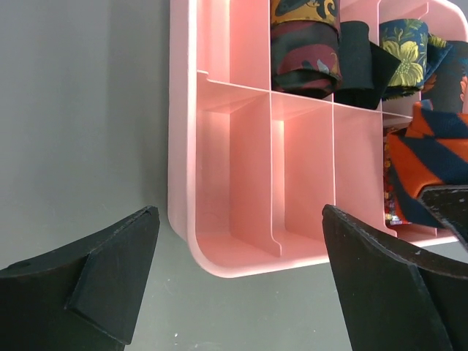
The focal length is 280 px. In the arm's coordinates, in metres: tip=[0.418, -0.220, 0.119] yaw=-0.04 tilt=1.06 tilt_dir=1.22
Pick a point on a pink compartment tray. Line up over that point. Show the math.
Pink compartment tray: pixel (260, 156)
Where the gripper would land: (181, 214)
Offset right in the picture ≈ 0.042 m
Offset up in the picture ≈ 0.043 m
Picture right, in the arm's axes = (cos(yaw), sin(yaw)) = (cos(-0.04), sin(-0.04)) = (0.999, -0.040)
Picture up, in the arm's axes = (-sin(yaw), cos(yaw)) = (0.040, 0.999)
Move = offset right · picture right + offset up · picture up = 0.042 · (0.999, -0.040) + 0.043 · (0.040, 0.999) = (0.044, 0.041) m
New position = tip + move = (0.418, -0.220) + (0.044, 0.041) = (0.462, -0.179) m
Length of the move = √(0.044² + 0.041²) = 0.060 m
Lined up to begin with (within 0.02 m)? 0.060 ≥ 0.02, so no
